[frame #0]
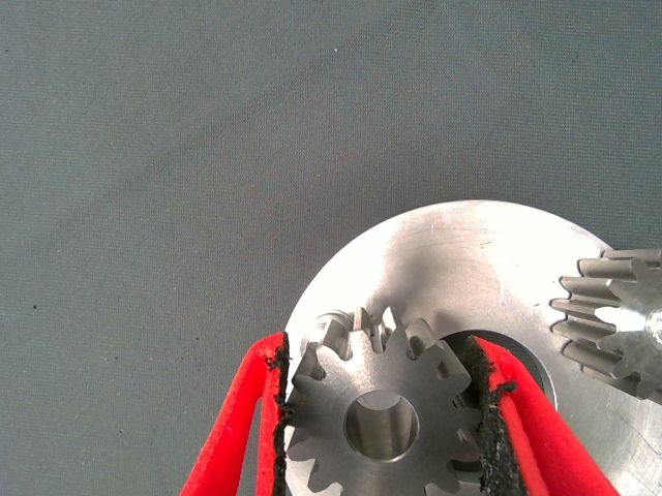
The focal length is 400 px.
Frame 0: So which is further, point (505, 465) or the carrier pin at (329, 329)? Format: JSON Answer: {"result": "carrier pin at (329, 329)"}
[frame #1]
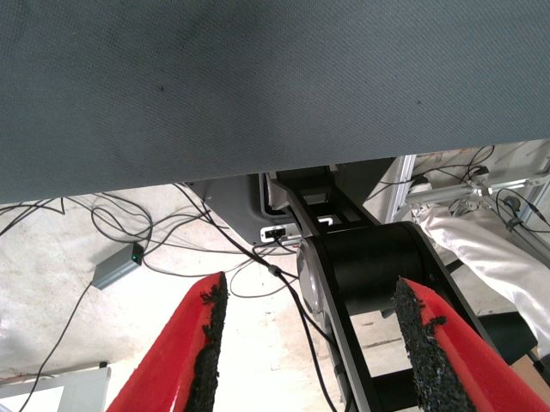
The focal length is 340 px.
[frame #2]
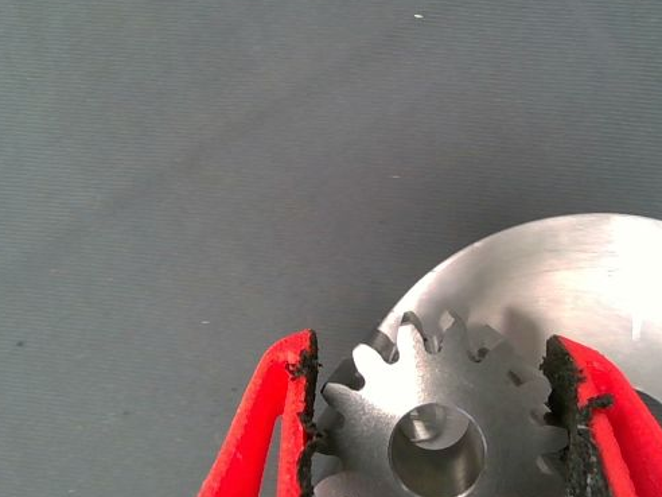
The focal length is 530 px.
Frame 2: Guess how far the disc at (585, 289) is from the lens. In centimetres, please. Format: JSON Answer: {"result_cm": 12.7}
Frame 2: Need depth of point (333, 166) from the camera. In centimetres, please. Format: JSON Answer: {"result_cm": 14.4}
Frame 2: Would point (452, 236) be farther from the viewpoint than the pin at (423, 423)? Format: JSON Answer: {"result": true}
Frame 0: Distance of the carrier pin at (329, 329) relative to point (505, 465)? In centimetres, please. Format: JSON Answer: {"result_cm": 4.5}
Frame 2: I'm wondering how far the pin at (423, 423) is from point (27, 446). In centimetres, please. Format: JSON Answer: {"result_cm": 12.0}
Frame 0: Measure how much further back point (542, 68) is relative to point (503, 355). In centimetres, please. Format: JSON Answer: {"result_cm": 5.7}
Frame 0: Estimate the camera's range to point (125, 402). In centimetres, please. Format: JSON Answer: {"result_cm": 14.3}
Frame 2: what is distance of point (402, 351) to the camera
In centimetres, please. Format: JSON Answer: {"result_cm": 8.7}
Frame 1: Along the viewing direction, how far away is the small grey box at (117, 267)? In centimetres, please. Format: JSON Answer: {"result_cm": 131.1}
